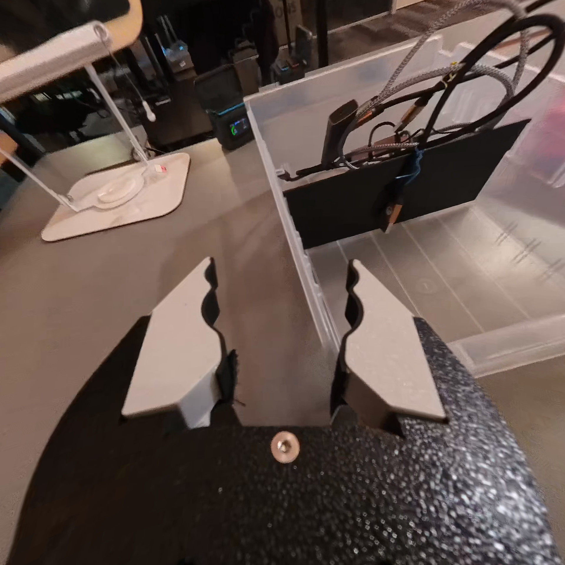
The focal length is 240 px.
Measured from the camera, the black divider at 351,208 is 0.207 meters away.
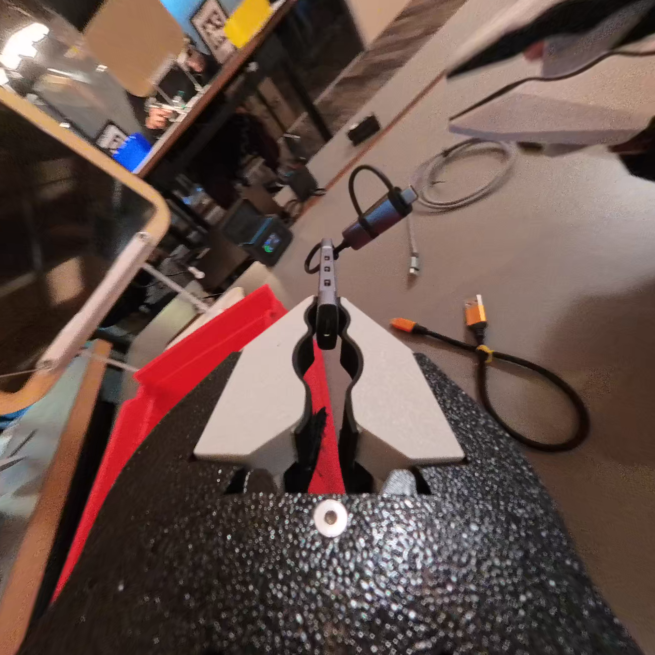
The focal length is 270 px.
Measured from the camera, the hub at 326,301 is 0.115 meters away.
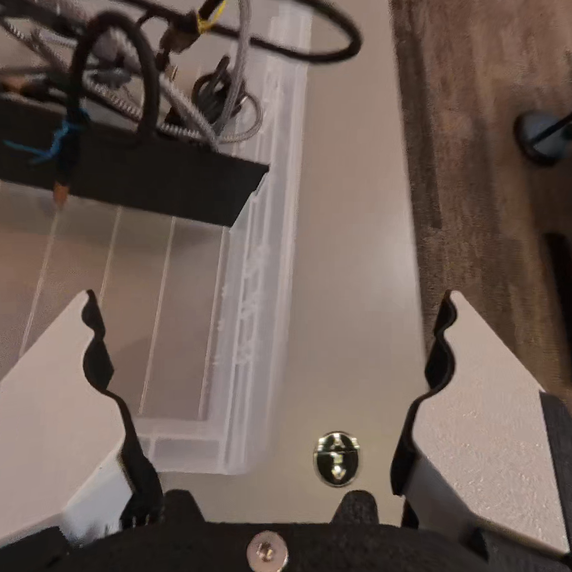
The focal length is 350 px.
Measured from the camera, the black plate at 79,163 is 0.177 meters away.
